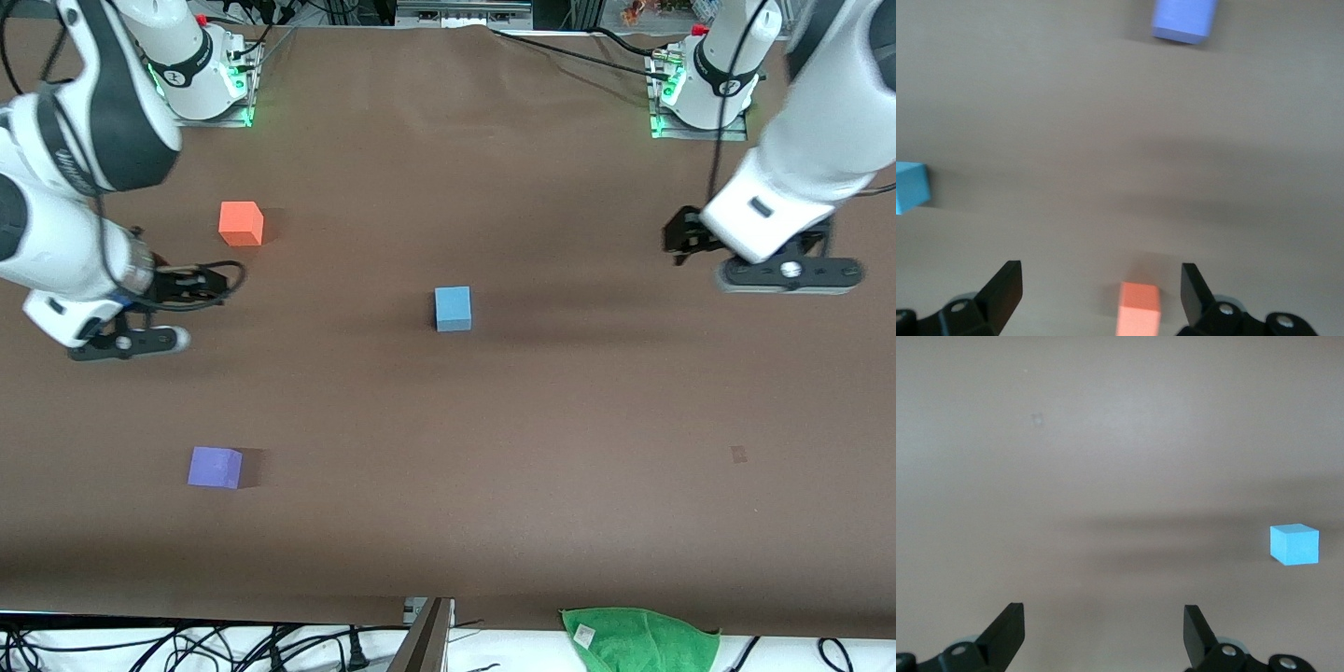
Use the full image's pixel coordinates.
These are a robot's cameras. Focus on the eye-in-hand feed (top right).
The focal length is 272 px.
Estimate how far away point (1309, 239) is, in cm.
43.7
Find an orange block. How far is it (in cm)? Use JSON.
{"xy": [1138, 308], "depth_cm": 41.9}
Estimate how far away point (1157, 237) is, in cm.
44.7
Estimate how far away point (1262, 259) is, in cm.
45.1
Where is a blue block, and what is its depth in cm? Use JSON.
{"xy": [911, 186], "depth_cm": 40.7}
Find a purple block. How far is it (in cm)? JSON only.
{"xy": [1184, 19], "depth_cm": 29.6}
